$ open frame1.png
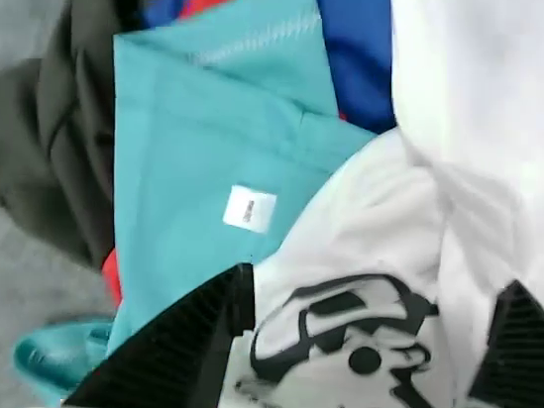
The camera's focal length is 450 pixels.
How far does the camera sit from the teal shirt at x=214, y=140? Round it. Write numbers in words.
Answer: seventeen centimetres
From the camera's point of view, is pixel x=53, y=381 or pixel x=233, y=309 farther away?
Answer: pixel x=53, y=381
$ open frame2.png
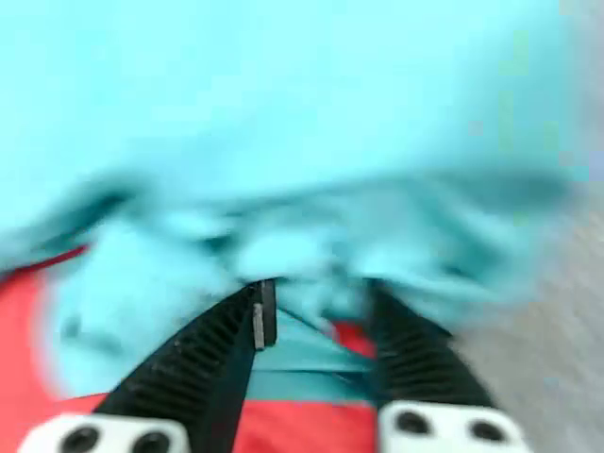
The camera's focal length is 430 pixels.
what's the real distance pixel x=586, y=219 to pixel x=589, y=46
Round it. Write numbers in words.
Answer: eight centimetres
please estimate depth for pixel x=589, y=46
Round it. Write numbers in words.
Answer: nineteen centimetres
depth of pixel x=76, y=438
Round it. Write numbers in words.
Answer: seven centimetres
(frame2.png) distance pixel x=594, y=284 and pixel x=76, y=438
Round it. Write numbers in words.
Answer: twenty-two centimetres
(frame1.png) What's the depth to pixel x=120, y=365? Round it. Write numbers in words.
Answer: nine centimetres
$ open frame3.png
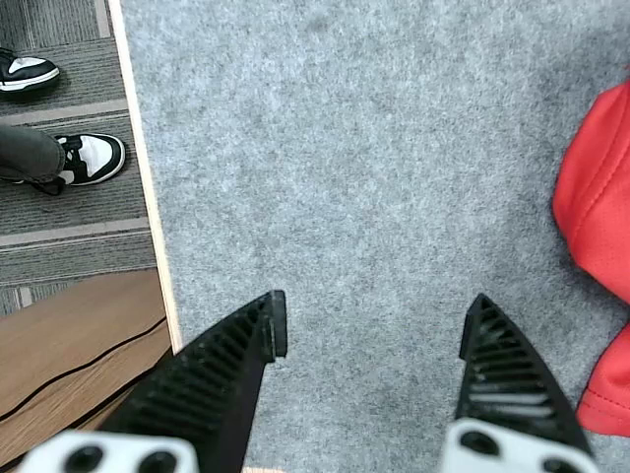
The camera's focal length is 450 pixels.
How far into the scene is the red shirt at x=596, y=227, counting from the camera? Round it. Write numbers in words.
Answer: sixteen centimetres
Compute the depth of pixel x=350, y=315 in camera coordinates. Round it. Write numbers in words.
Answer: twenty centimetres
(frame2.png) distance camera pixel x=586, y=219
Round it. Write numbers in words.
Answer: twenty centimetres
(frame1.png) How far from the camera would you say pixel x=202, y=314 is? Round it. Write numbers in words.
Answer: eleven centimetres
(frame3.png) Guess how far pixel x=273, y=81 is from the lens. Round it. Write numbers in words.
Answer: nineteen centimetres
